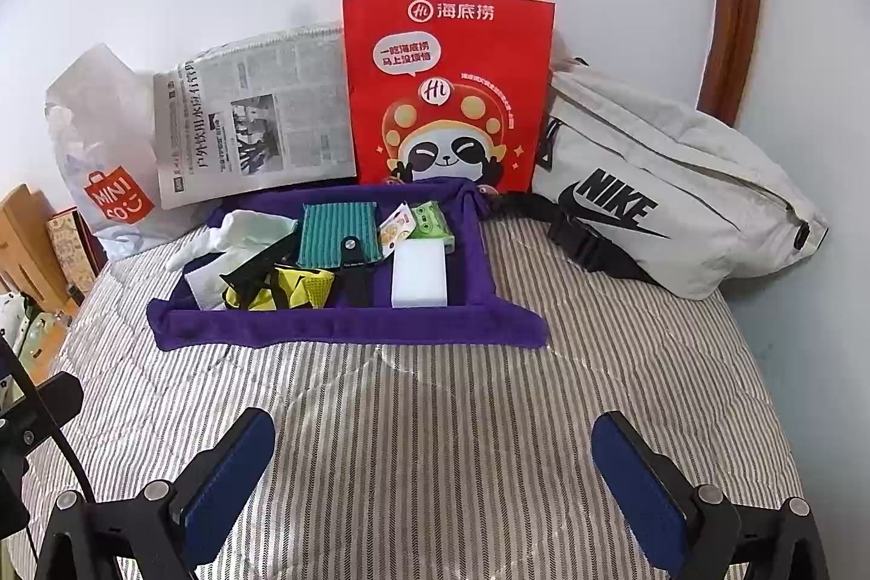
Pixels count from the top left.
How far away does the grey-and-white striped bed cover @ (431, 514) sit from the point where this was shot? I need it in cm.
23.6
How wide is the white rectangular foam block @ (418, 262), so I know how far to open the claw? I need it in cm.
4.9
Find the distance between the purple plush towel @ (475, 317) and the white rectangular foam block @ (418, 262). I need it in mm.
79
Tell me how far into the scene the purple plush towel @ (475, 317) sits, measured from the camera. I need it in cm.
31.8
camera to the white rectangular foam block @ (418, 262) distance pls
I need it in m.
0.353
